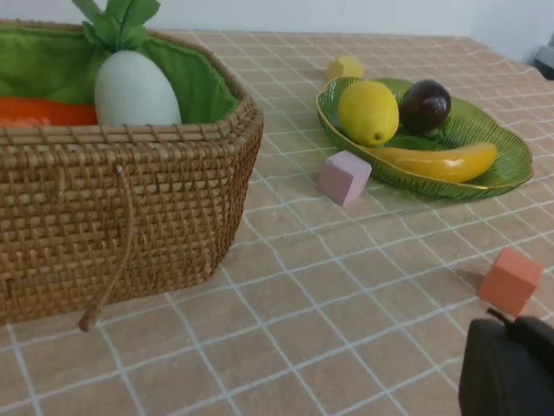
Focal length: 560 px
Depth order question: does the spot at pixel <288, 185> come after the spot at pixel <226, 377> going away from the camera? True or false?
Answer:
True
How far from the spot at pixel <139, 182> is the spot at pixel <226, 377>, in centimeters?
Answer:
13.1
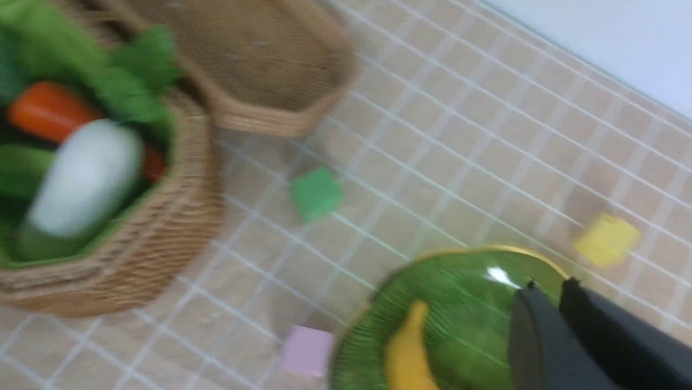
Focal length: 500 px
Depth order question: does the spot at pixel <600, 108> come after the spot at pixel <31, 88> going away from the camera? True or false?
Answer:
True
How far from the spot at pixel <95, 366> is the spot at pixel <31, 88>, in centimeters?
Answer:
22.9
